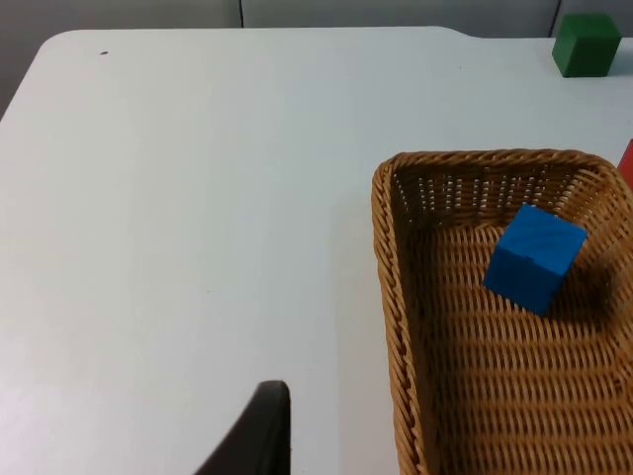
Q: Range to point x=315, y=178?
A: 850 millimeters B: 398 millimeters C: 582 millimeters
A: C
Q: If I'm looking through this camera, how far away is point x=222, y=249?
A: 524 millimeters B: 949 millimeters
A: A
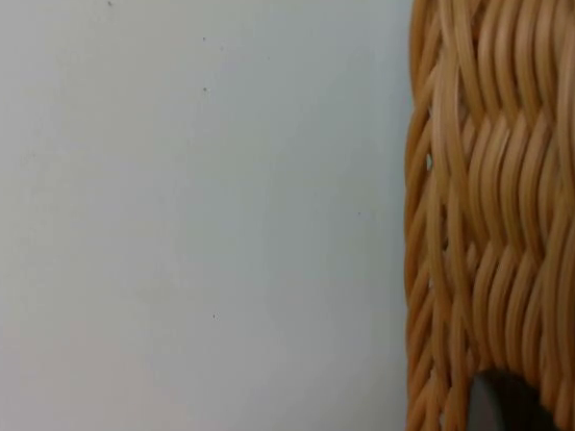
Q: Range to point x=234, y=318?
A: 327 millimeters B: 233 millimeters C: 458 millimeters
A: B
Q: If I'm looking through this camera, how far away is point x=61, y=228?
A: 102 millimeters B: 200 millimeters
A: B
